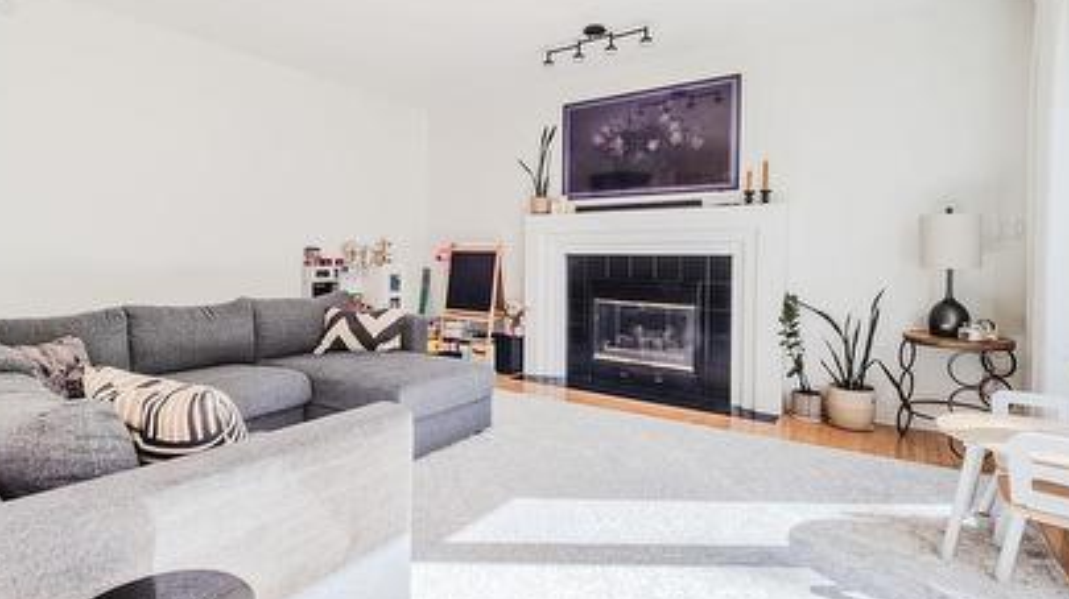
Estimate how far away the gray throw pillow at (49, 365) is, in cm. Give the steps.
Opposite edges: (14, 348), (86, 348)
True span ≈ 28.5 cm
Apparent span = 86 - 14 = 72 px
Focal length ≈ 590 px
Distance = focal length * true span / apparent span = 590 * 28.5 / 72 = 233.5 cm
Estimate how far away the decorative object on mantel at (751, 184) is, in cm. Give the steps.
Opposite edges: (764, 158), (763, 203)
True span ≈ 32.2 cm
Apparent span = sqrt((764 - 763)^2 + (203 - 158)^2) = 45 px
Distance = focal length * true span / apparent span = 590 * 32.2 / 45 = 422.2 cm
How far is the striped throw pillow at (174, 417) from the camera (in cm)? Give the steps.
Opposite edges: (83, 397), (247, 426)
True span ≈ 39.6 cm
Apparent span = sqrt((247 - 83)^2 + (426 - 397)^2) = 167 px
Distance = focal length * true span / apparent span = 590 * 39.6 / 167 = 139.9 cm
